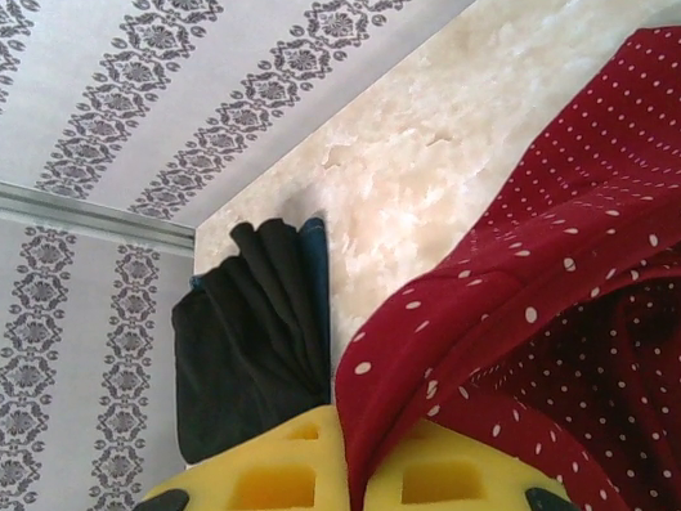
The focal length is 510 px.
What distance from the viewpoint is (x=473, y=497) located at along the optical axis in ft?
0.219

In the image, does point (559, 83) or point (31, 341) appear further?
point (31, 341)

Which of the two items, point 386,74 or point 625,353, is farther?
point 386,74

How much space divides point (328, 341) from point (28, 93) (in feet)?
1.404

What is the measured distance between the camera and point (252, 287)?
0.545 m

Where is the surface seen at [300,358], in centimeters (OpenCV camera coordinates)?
(-3.8, 9.8, 48.6)

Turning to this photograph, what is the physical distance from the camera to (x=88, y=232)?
79.5 cm

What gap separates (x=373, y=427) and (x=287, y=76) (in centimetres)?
53.4

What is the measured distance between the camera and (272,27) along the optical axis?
492 mm

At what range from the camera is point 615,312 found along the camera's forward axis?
254mm

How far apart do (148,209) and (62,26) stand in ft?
1.203

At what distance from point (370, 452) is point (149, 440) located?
30.88 inches

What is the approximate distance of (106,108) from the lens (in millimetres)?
586

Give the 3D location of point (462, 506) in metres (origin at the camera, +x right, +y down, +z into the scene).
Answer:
(0.015, 0.030, 0.061)

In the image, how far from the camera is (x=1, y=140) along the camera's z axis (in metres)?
0.628

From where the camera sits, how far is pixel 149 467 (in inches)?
29.37

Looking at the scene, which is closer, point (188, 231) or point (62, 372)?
point (62, 372)
